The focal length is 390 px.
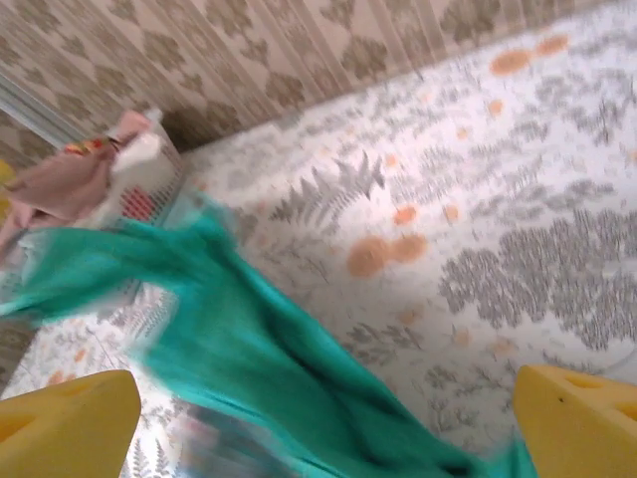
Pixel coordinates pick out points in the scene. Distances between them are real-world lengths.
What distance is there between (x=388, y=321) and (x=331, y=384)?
8.2cm

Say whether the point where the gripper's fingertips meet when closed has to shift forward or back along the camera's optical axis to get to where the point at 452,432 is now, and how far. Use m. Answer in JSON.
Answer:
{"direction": "forward", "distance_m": 0.168}

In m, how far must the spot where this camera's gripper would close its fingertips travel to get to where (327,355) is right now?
0.187

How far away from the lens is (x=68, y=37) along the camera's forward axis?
615 millimetres

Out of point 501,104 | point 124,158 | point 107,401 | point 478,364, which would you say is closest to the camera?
point 107,401

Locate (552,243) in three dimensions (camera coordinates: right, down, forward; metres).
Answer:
(0.176, 0.004, 0.293)

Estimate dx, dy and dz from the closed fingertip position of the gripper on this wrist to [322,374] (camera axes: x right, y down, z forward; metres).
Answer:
(0.000, 0.061, 0.183)

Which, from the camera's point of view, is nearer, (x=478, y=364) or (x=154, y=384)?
(x=478, y=364)

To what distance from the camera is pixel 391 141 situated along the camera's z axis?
0.450m

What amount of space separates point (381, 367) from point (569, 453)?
0.806 feet

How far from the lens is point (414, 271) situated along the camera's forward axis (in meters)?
0.343

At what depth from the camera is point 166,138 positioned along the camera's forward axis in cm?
63.1

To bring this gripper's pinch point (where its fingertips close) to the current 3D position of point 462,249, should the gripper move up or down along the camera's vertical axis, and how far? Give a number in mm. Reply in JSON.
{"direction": "up", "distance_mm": 26}

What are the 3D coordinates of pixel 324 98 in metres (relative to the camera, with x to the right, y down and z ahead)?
(0.005, -0.219, 0.606)

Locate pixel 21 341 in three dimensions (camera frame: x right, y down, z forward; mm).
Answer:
(-556, 189, 711)

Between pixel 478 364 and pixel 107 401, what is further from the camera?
pixel 478 364

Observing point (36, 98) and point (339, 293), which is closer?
point (339, 293)

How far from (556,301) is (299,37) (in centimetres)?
45.6

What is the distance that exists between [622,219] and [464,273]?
116 mm

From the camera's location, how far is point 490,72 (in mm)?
426

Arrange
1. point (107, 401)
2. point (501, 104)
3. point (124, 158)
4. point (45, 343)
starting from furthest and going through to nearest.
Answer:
point (45, 343) → point (124, 158) → point (501, 104) → point (107, 401)

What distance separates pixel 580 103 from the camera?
1.131ft

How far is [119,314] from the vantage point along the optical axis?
1.836 ft

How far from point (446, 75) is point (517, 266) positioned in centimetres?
27.1

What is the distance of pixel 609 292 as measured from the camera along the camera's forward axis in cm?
25.7

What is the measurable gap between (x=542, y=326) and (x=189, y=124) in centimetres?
66.8

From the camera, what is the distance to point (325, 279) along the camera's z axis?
392mm
